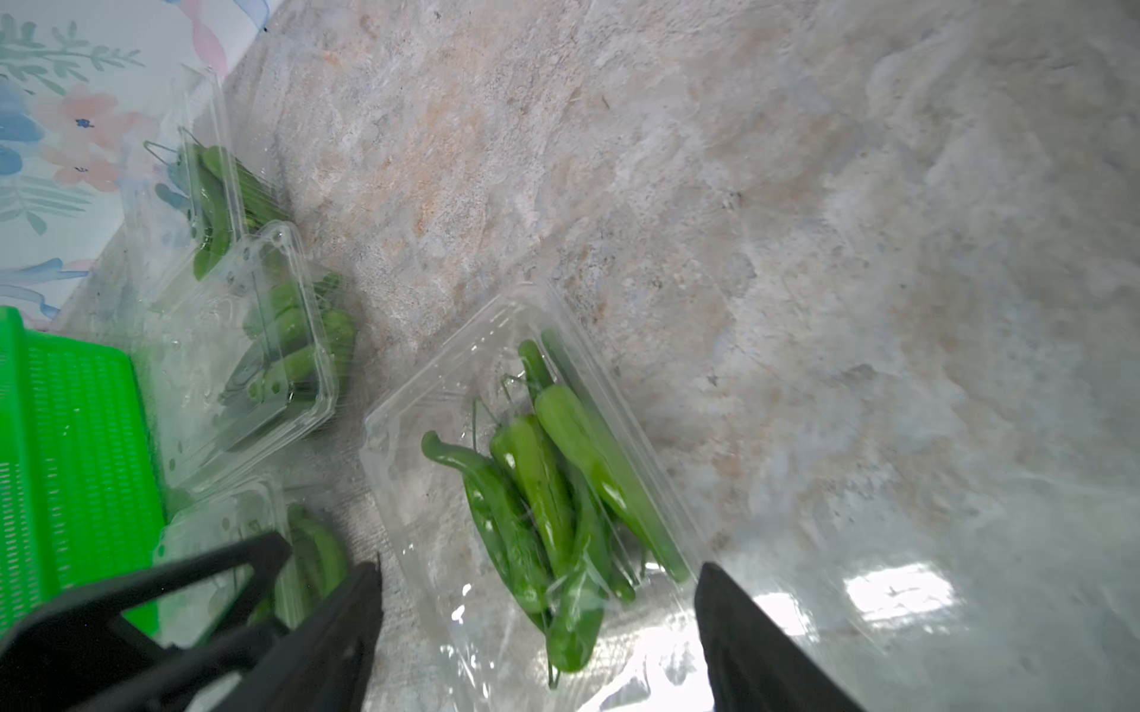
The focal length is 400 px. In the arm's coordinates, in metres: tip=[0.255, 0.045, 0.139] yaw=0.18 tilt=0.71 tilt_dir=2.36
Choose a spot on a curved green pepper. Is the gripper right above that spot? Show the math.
Curved green pepper: at (520, 443)
Where the gripper would land: (655, 484)
Error right in the picture ≈ -0.064 m
Error up in the picture ≈ 0.019 m
Picture right, in the arm's axes = (cos(yaw), sin(yaw)) = (cos(0.18), sin(0.18)) = (0.984, 0.179)
Picture up, in the arm's axes = (-sin(yaw), cos(yaw)) = (-0.179, 0.984)
Move = error right · picture right + error up · picture up = -0.064 · (0.984, 0.179) + 0.019 · (-0.179, 0.984) = (-0.066, 0.007) m
New position = tip + move = (0.255, 0.045) + (-0.066, 0.007) = (0.189, 0.052) m
Distance to move = √((-0.066)² + 0.007²) = 0.066 m
Lined up (within 0.02 m)? 0.066 ≥ 0.02, so no
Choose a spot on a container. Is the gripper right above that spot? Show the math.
Container: at (647, 671)
Where the gripper would land: (655, 484)
Error right in the picture ≈ -0.006 m
Error up in the picture ≈ -0.090 m
Picture right, in the arm's axes = (cos(yaw), sin(yaw)) = (cos(0.18), sin(0.18)) = (0.984, 0.179)
Picture up, in the arm's axes = (-sin(yaw), cos(yaw)) = (-0.179, 0.984)
Move = error right · picture right + error up · picture up = -0.006 · (0.984, 0.179) + (-0.090) · (-0.179, 0.984) = (0.010, -0.090) m
New position = tip + move = (0.255, 0.045) + (0.010, -0.090) = (0.265, -0.045) m
Distance to move = √(0.010² + (-0.090)²) = 0.091 m
Lined up (within 0.02 m)? 0.091 ≥ 0.02, so no
